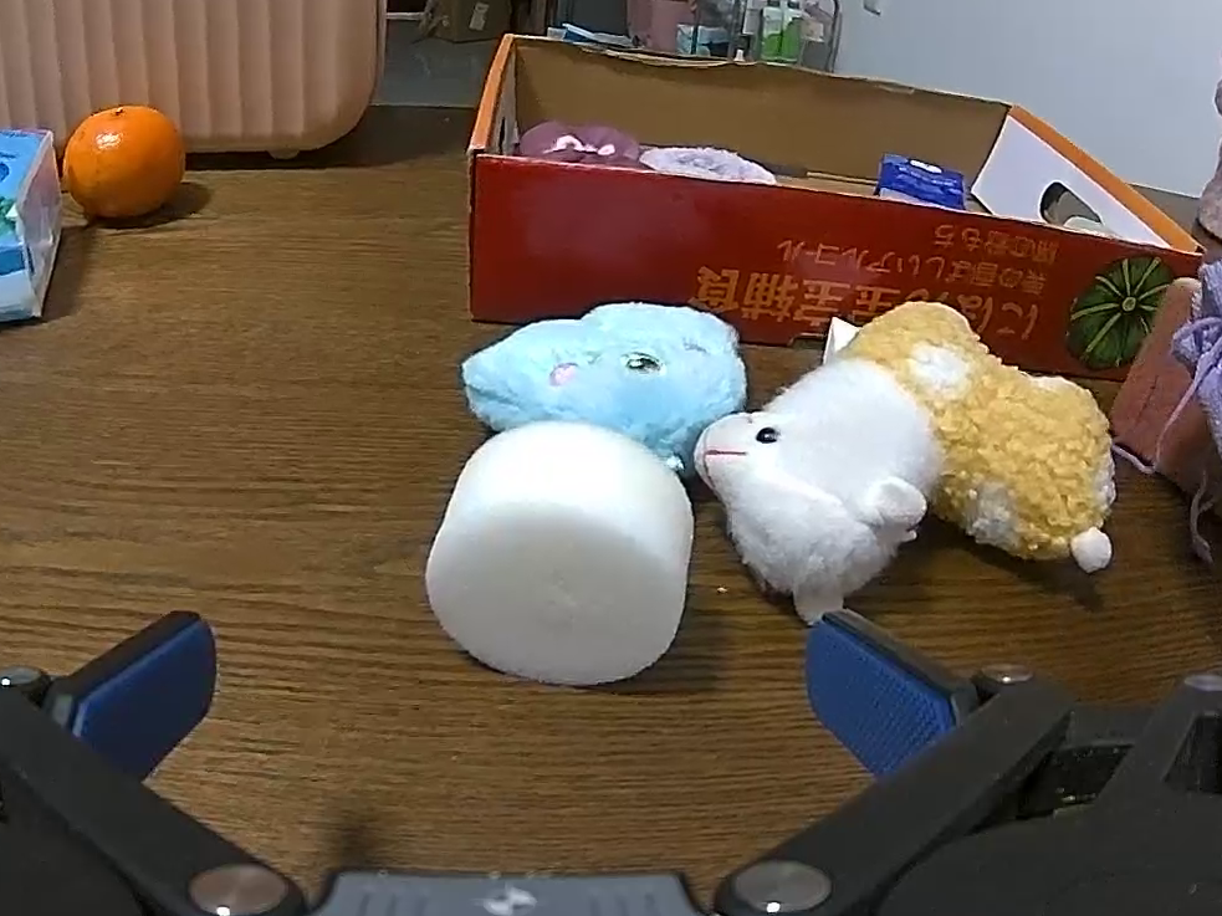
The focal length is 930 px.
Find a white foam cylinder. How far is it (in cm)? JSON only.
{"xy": [563, 545], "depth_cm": 19.5}
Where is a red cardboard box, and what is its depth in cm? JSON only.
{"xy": [783, 257], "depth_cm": 34.4}
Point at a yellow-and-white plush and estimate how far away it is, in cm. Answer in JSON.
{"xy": [1026, 449], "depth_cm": 24.3}
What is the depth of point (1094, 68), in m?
1.044
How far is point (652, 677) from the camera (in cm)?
22.6
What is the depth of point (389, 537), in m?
0.264
